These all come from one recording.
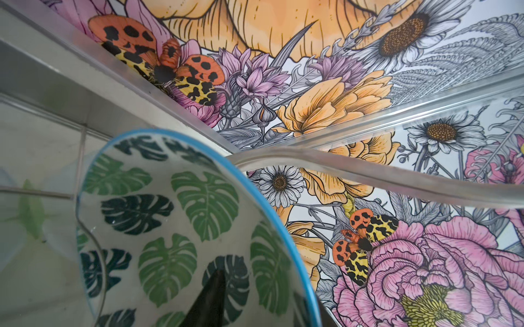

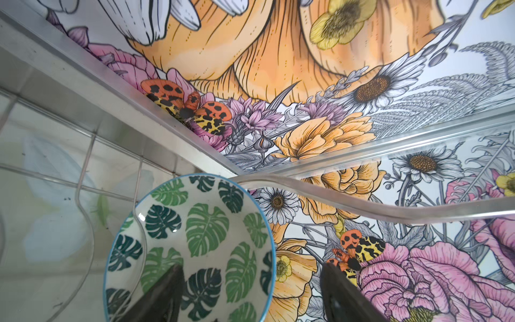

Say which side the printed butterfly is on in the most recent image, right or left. left
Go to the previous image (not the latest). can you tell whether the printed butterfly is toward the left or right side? right
